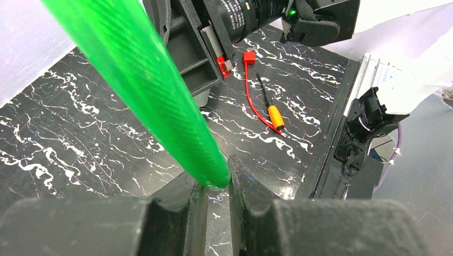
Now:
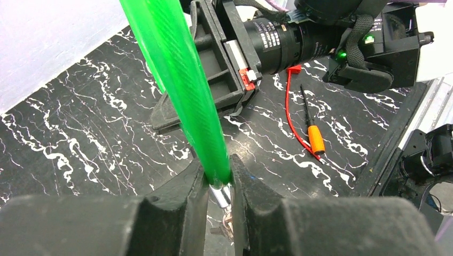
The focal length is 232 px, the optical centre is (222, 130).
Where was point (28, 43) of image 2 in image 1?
out of view
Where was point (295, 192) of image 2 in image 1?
[265, 164]
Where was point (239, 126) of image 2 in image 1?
[208, 115]
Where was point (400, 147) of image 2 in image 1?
[345, 115]
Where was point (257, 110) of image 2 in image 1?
[221, 99]
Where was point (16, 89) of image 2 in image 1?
out of view
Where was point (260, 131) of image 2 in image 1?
[227, 117]
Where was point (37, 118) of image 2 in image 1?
[6, 133]
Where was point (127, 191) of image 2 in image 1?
[111, 188]
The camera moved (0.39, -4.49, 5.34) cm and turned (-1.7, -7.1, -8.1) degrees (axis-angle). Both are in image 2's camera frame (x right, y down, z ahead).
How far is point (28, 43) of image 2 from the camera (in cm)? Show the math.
Same point in image 1: out of view, so can't triangulate
Depth: about 48.4 cm
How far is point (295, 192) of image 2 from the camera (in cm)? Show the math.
Same point in image 1: (265, 164)
Lens distortion: small
Corrected for the turn = (265, 164) rotated by (1.7, 7.1, 8.1) degrees = (290, 166)
Shift in y = 166 - 192 = -26 px
Pixels from centre = 166 - 130 = 36 px
Depth = (focal length * move down - pixels from centre * move ahead) / shift = (232 * (-4.49) - 36 * 5.34) / (-26) = (-1041.68 - 192.24) / (-26) = -1233.92 / (-26) = 47.5 cm
